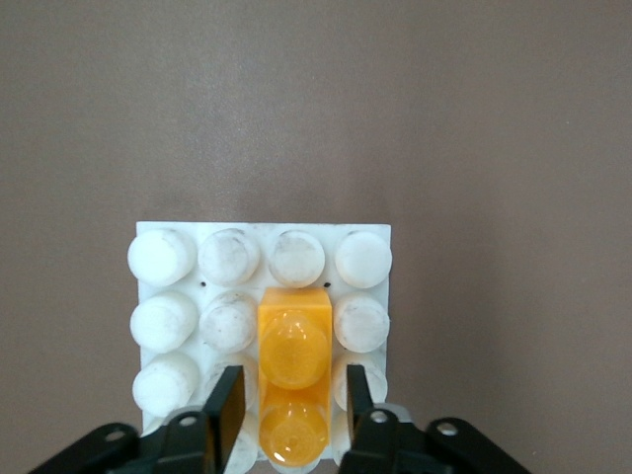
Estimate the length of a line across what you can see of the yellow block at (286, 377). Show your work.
Physical size ≈ 2.9 cm
Opposite edges: (259, 378), (331, 377)
Size in pixels = √((331 − 259)² + (378 − 377)²) = 72 px
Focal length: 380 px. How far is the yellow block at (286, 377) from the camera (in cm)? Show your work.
Distance from the camera = focal length × physical size / size in pixels = 380 × 2.9 / 72 = 15.3 cm
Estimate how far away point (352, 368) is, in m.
0.155
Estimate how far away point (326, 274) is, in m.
0.196
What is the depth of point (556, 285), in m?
0.210
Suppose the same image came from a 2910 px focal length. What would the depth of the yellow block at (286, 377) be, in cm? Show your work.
Distance from the camera = focal length × physical size / size in pixels = 2910 × 2.9 / 72 = 117.2 cm
